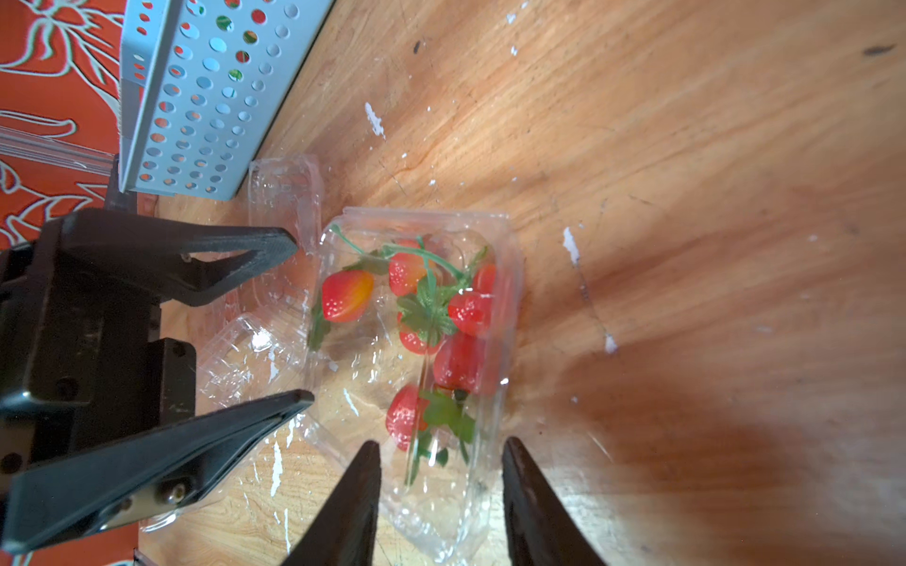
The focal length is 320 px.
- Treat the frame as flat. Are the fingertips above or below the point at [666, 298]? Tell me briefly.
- In the frame, the fingertips are below the point at [666, 298].
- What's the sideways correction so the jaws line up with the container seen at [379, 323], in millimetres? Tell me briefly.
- 34 millimetres left, roughly.
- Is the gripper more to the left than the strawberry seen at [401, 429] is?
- no
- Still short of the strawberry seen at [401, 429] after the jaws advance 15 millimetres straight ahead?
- yes
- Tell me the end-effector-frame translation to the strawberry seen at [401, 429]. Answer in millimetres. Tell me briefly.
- Shift 19 millimetres left, 24 millimetres down and 29 millimetres forward.
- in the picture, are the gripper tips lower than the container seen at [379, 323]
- Yes.
